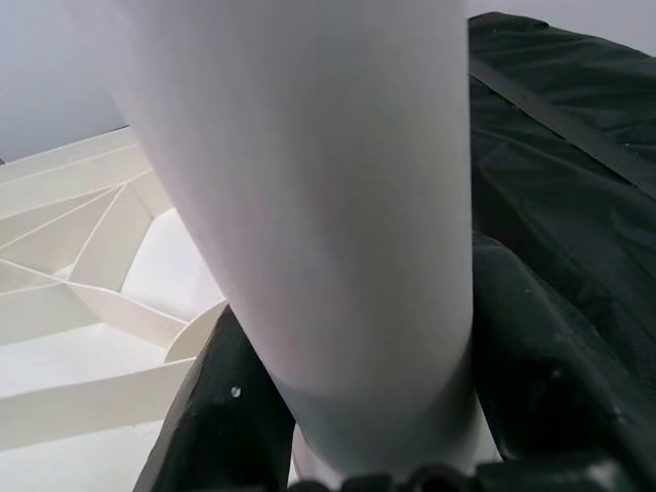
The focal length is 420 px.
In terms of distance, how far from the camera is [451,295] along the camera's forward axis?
0.180 ft

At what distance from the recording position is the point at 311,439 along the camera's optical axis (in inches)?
2.67

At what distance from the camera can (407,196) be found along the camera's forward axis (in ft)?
0.177

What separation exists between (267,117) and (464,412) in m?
0.054

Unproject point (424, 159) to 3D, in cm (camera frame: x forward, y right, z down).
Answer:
(5.3, 1.2, -1.0)

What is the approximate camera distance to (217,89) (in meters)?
0.046

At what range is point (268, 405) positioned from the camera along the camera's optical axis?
62 mm

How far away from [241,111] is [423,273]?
30 mm

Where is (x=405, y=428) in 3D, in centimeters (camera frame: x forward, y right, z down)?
(6.2, 1.1, 2.8)

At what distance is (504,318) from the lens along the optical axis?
2.35 inches

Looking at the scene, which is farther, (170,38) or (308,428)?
(308,428)

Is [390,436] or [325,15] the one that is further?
[390,436]

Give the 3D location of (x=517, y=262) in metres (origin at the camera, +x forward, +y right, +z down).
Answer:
(0.070, 0.032, 0.004)

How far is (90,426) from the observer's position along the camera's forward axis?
0.659 ft

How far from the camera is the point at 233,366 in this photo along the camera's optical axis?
0.205 ft

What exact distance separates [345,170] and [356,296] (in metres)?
0.016

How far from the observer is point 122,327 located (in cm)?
25.5

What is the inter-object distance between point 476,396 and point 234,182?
50 millimetres
